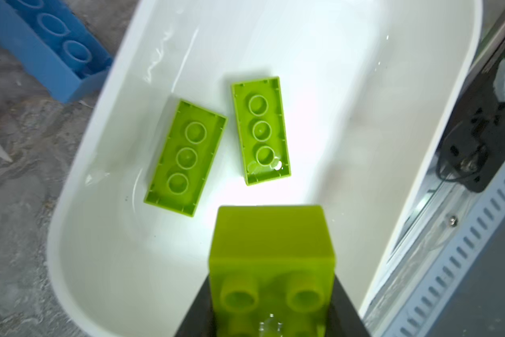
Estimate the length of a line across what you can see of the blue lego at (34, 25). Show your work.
Real span ≈ 3.7 cm
Edge pixels: (9, 50), (60, 0)
Apparent span = √((60 − 9)² + (50 − 0)²) = 71 px
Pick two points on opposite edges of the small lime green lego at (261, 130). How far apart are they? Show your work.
Real span ≈ 3.2 cm
Edge pixels: (238, 134), (285, 128)
Apparent span = √((285 − 238)² + (134 − 128)²) = 47 px
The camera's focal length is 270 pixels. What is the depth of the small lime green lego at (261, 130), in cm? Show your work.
Distance = focal length × real span / apparent span = 270 × 3.2 / 47 = 18.4 cm
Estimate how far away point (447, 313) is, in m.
0.259
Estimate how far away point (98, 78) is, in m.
0.148
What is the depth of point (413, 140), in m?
0.166
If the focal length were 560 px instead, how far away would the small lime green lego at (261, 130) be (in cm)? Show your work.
Distance = focal length × real span / apparent span = 560 × 3.2 / 47 = 38.1 cm
